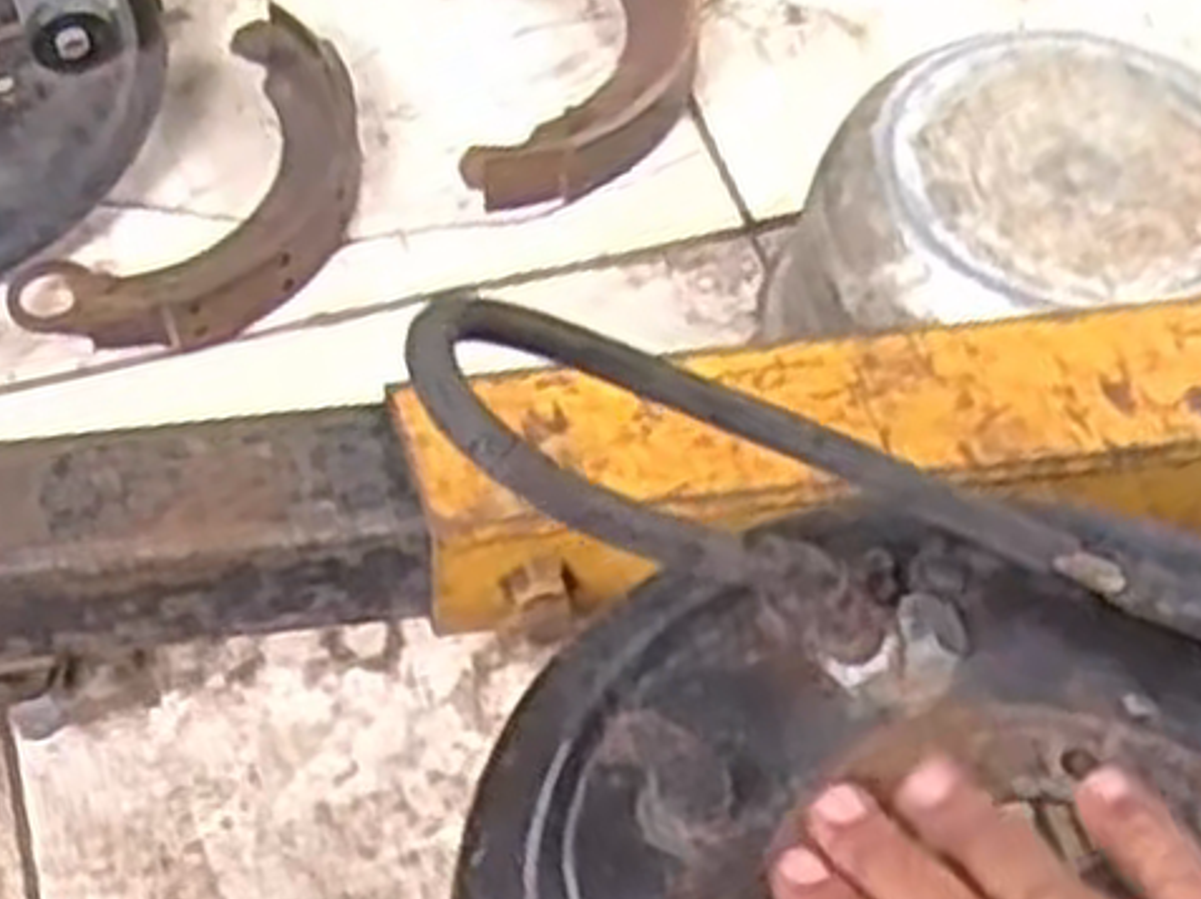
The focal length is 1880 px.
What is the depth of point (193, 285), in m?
0.938
